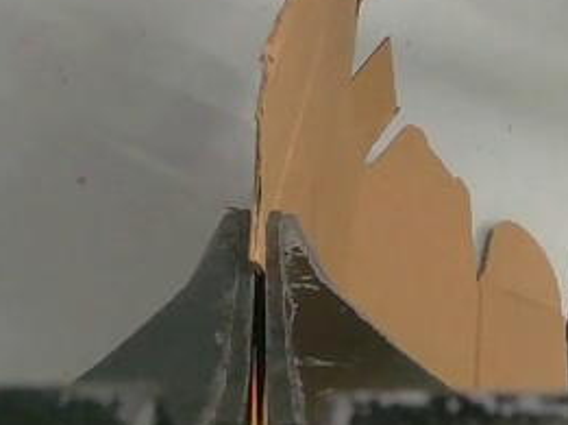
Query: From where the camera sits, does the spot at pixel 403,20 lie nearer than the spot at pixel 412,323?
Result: No
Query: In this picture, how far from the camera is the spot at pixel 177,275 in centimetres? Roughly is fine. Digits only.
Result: 41
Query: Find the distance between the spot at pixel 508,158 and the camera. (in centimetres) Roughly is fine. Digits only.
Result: 47
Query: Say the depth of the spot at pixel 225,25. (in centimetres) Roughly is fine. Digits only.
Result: 46
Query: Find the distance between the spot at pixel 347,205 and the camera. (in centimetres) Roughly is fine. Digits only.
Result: 42
